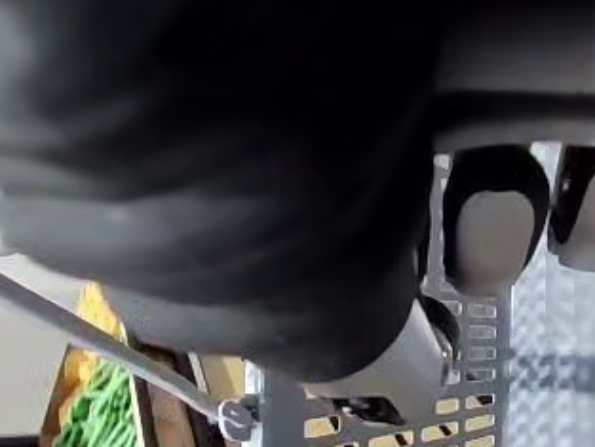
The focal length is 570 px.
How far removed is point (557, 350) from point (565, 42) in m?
0.328

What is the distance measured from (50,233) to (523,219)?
0.232ft

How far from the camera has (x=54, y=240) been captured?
7.0 centimetres

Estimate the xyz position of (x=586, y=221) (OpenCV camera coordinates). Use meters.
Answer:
(0.051, -0.001, 0.097)

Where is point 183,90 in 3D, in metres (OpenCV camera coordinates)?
(-0.010, -0.011, 0.053)

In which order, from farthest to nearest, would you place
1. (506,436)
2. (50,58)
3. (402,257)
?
(506,436) > (402,257) > (50,58)

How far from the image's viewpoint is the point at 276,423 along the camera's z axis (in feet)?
0.755

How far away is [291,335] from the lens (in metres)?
0.079

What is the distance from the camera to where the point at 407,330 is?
9.1cm

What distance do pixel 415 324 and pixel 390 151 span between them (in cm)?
3.9

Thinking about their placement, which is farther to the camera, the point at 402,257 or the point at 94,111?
the point at 402,257

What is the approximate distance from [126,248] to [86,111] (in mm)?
19

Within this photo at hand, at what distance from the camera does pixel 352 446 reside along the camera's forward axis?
0.265m

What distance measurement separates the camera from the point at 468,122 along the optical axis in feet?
0.234

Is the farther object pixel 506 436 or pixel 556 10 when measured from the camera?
pixel 506 436

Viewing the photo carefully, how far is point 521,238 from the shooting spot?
0.323 feet

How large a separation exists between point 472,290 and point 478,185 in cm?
2.8

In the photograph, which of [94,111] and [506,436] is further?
[506,436]

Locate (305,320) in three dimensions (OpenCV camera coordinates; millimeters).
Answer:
(1, 13, 76)

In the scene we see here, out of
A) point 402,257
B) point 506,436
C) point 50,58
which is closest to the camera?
point 50,58

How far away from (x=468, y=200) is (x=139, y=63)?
0.057 m

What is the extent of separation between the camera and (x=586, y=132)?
6.9 cm

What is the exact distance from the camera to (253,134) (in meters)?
0.057
